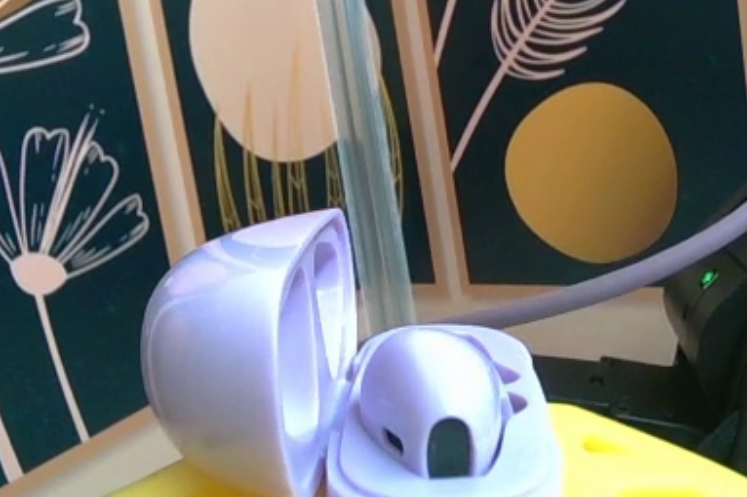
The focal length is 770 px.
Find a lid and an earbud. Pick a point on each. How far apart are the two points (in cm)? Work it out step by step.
Lid: pixel (250, 322), depth ≈ 6.3 cm
Earbud: pixel (432, 404), depth ≈ 6.3 cm
Offset across the image ≈ 1.6 cm
Depth offset = 6.3 - 6.3 = 0.0 cm
Distance = sqrt(offset across the image^2 + depth offset^2) = sqrt(1.6^2 + 0.0^2) = 1.6 cm
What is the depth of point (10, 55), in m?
0.55
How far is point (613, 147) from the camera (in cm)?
74.7
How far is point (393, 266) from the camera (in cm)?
88.6
